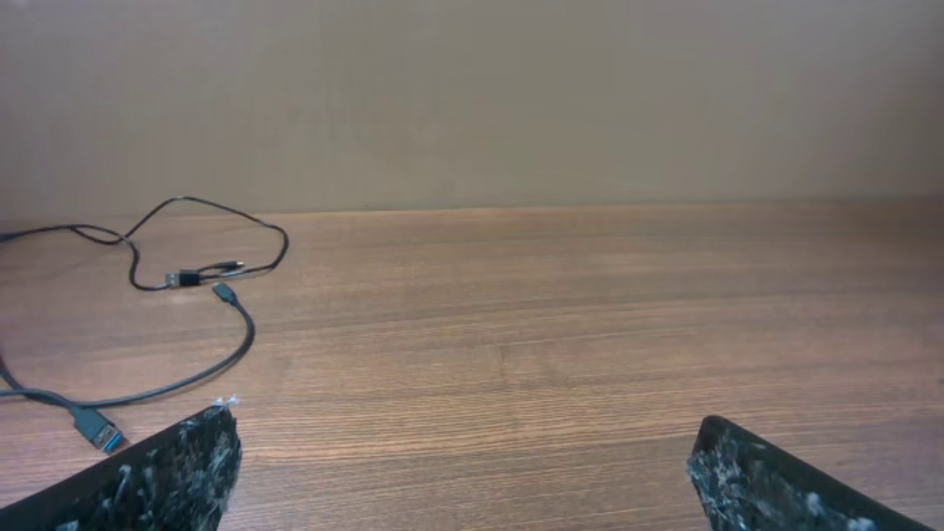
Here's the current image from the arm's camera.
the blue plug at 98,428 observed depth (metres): 0.301
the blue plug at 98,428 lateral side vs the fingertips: left
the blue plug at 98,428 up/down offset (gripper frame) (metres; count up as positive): -0.153
